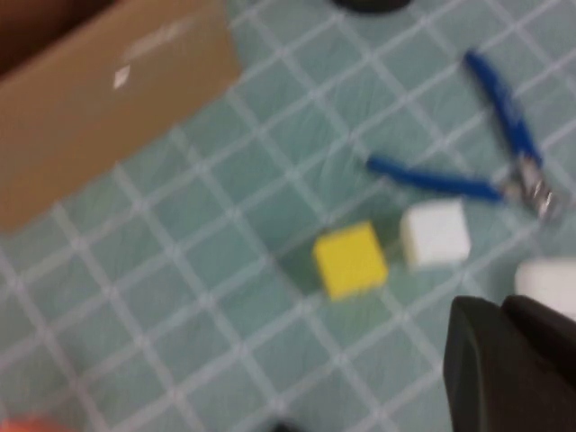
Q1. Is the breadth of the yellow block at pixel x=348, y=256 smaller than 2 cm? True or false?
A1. False.

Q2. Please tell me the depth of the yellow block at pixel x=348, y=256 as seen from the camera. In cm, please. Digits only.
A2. 31.3

